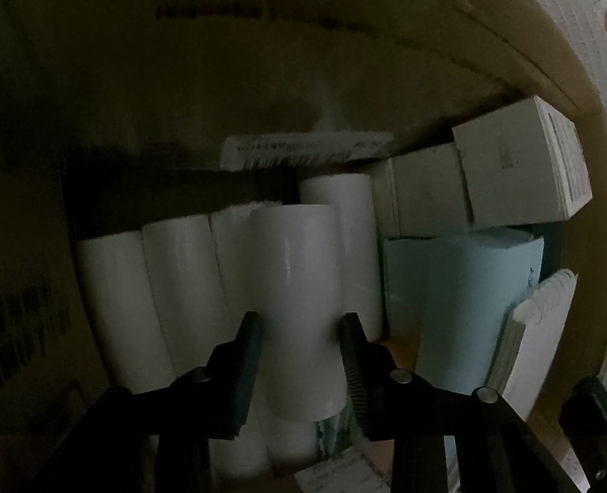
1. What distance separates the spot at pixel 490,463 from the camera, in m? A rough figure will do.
0.05m
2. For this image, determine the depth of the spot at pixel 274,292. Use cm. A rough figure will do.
12cm
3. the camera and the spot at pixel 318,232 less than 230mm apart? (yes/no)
yes
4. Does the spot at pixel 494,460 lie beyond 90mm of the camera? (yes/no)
no
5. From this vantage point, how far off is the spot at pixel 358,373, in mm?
86mm
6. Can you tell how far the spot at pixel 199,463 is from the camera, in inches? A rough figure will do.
2in
